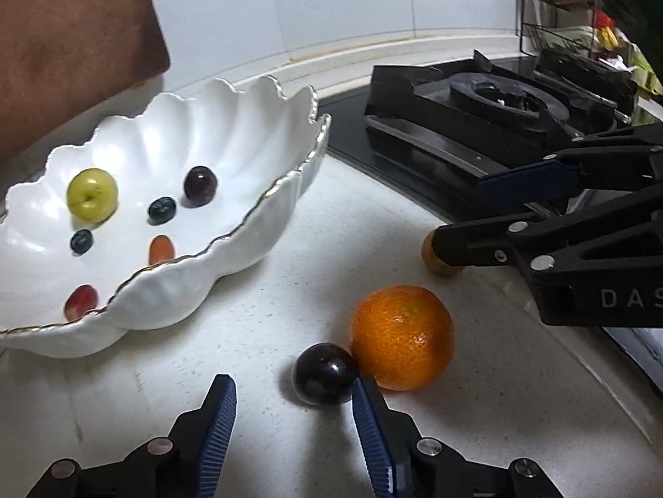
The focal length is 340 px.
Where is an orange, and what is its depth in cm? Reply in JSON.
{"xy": [402, 328], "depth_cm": 12.3}
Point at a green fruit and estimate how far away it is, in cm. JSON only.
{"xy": [91, 196], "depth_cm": 23.1}
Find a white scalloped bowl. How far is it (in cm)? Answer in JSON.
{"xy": [262, 142], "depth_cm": 25.3}
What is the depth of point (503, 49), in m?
0.50
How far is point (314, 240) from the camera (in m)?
0.21
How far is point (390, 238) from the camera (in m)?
0.20
